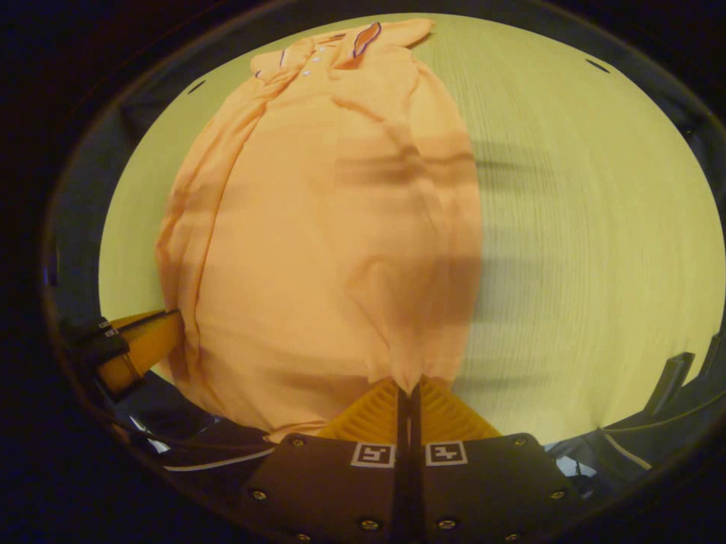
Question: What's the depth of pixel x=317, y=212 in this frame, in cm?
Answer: around 13.8 cm

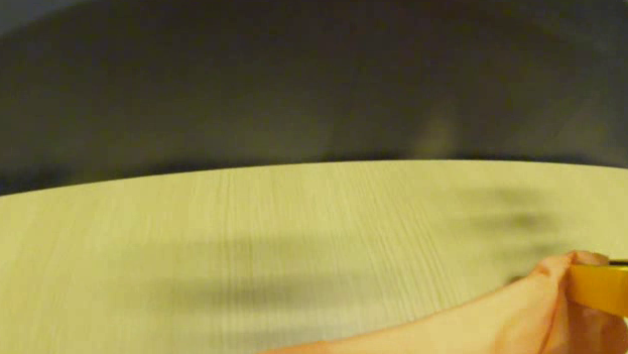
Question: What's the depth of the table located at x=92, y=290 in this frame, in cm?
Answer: around 17.7 cm

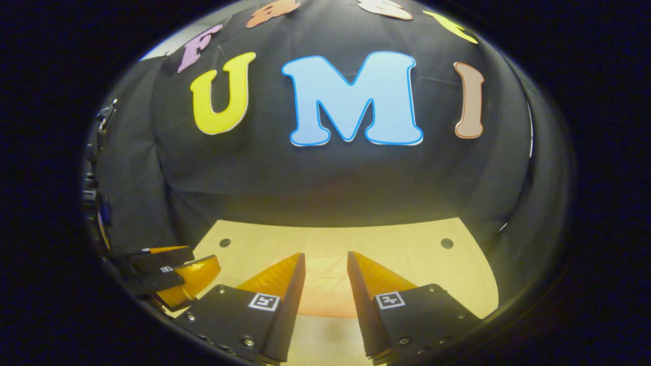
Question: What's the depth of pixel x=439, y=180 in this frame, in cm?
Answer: around 46.8 cm

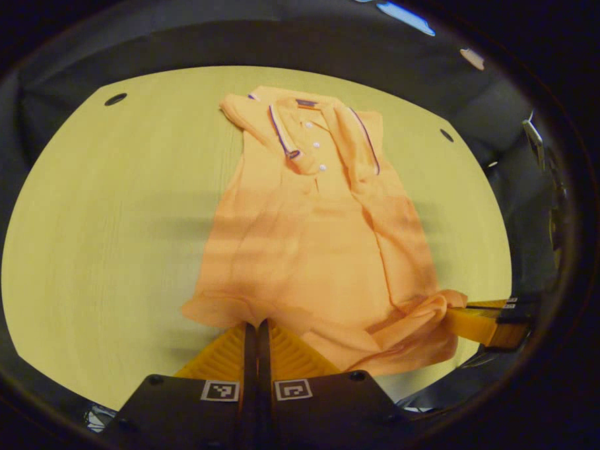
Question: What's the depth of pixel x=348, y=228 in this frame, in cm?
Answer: around 23.6 cm

